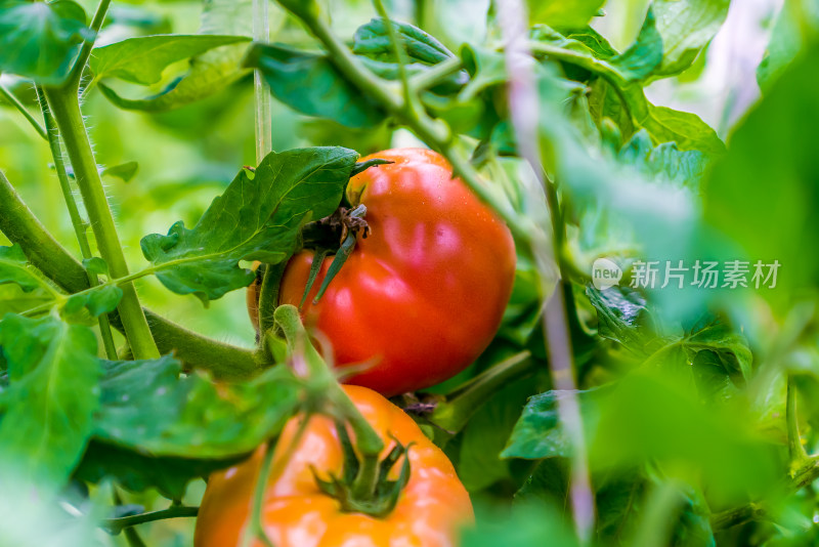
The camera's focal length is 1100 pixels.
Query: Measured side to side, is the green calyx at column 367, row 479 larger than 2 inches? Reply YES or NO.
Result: NO.
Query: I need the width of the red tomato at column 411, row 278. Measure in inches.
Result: 3.0 inches.
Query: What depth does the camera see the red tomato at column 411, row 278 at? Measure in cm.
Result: 35.0 centimeters.
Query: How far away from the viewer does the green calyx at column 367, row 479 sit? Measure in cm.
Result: 29.8 centimeters.
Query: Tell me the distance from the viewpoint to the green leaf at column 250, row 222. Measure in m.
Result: 0.331 meters.
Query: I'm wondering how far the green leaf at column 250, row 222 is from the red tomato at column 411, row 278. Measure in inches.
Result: 2.2 inches.
